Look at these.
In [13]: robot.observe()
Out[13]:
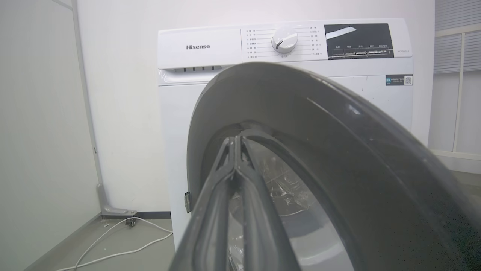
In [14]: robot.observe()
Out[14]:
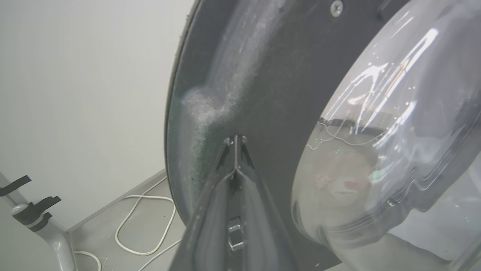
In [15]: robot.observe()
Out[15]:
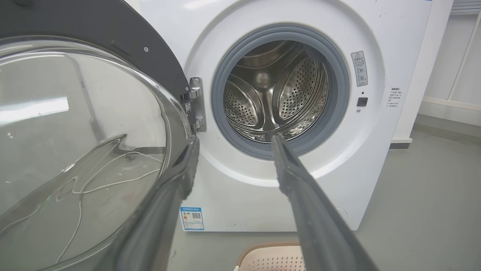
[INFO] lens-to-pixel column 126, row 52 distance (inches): 10.7
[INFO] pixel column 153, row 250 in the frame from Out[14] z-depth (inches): 26.6
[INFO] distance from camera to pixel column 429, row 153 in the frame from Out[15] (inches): 43.4
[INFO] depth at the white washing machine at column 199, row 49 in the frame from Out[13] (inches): 17.2
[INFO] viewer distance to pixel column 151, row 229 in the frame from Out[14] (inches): 28.7
